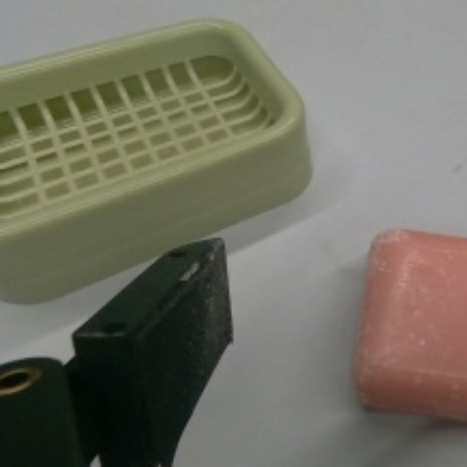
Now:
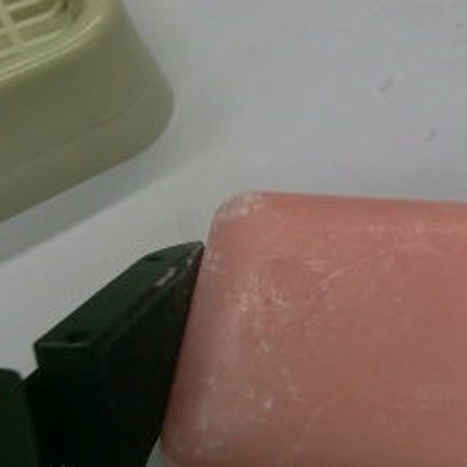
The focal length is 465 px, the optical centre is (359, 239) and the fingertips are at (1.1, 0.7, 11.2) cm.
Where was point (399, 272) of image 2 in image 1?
out of view
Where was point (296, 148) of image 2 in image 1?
[397, 205]
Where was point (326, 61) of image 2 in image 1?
[416, 148]
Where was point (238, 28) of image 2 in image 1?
[354, 122]
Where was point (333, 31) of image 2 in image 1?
[419, 128]
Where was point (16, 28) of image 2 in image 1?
[228, 126]
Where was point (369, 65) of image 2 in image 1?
[445, 153]
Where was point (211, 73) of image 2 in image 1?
[336, 151]
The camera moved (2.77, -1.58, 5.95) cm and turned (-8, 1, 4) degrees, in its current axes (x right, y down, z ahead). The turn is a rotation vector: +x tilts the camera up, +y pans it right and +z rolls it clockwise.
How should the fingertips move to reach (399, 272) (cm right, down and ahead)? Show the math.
In image 1: out of view, so can't triangulate
Estimated depth ≈ 7.3 cm
Right of the camera = (x - centre x) * depth / focal length = (399 - 359) * 7.3 / 465 = 0.6 cm
Down from the camera = (y - centre y) * depth / focal length = (272 - 239) * 7.3 / 465 = 0.5 cm
Offset = (right, down, depth) - fingertips = (0.6, 0.5, 7.3) - (1.1, 0.7, 11.2) = (-0.5, -0.2, -3.9) cm
Between the fingers? maybe
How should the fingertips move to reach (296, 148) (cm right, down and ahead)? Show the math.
In image 1: (397, 205)
Lens distortion: small
Corrected for the turn = (397, 205) rotated by (8, -1, -4) degrees = (385, 136)
Disparity in x = 385 - 296 = 89 px
Pixels from centre = 385 - 359 = 26 px
Depth = (focal length * move right - pixels from centre * move ahead) / disparity = (465 * 2.77 - 26 * 5.95) / 89 = (1288.05 - 154.7) / 89 = 1133.35 / 89 = 12.7 cm
Right of the camera = (x - centre x) * depth / focal length = (296 - 359) * 12.7 / 465 = -1.7 cm
Down from the camera = (y - centre y) * depth / focal length = (148 - 239) * 12.7 / 465 = -2.5 cm
Offset = (right, down, depth) - fingertips = (-1.7, -2.5, 12.7) - (1.1, 0.7, 11.2) = (-2.8, -3.2, 1.5) cm
Between the fingers? no
